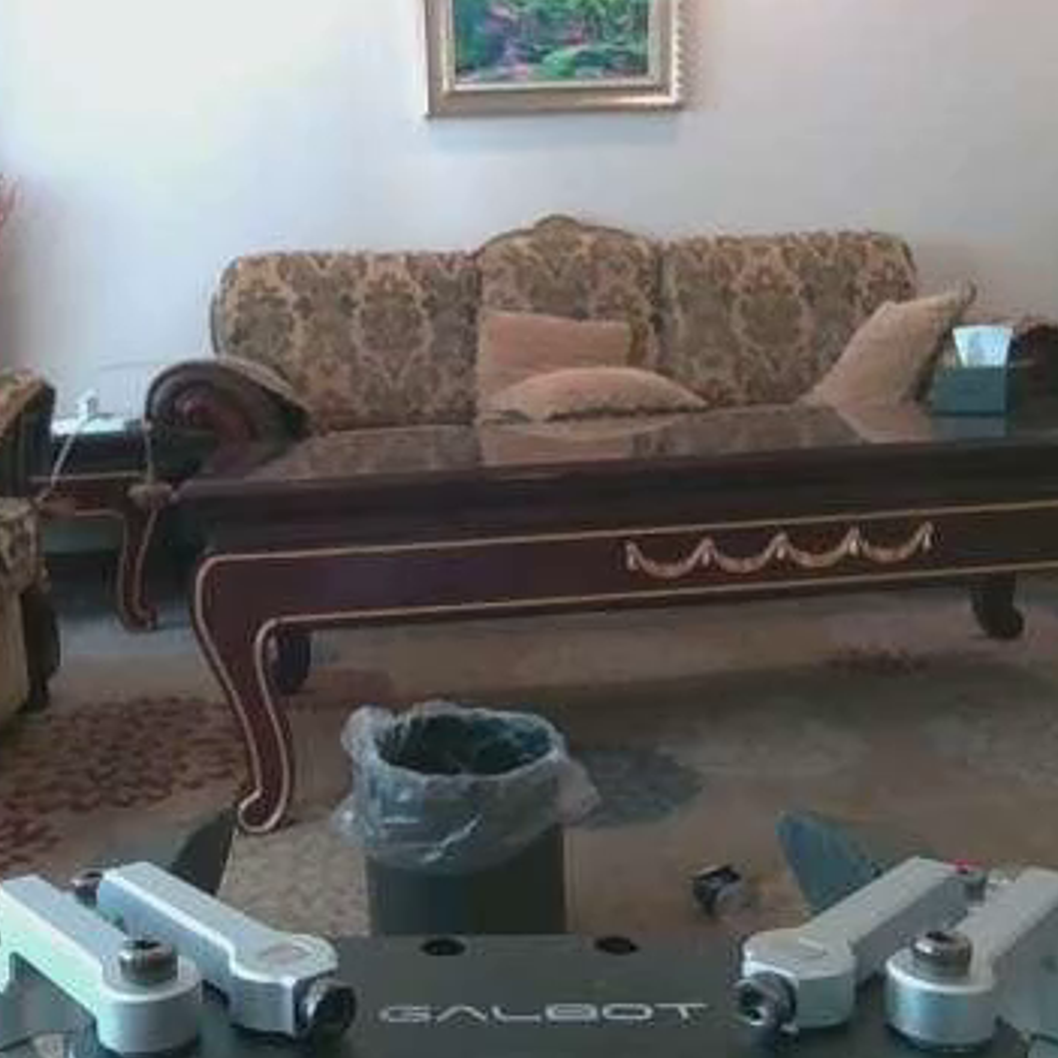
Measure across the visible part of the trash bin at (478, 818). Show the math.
Actual span ≈ 24.2 cm
Opposite edges: (339, 818), (574, 818)
Span in the image = 574 − 339 = 235 px
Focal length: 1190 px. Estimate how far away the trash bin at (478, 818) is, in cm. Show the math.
Depth = focal length × actual span / span in the image = 1190 × 24.2 / 235 = 122.5 cm
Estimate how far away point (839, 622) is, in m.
2.732
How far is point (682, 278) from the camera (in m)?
3.473
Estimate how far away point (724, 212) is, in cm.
373.2
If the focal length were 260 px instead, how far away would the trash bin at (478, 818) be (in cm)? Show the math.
Depth = focal length × actual span / span in the image = 260 × 24.2 / 235 = 26.8 cm
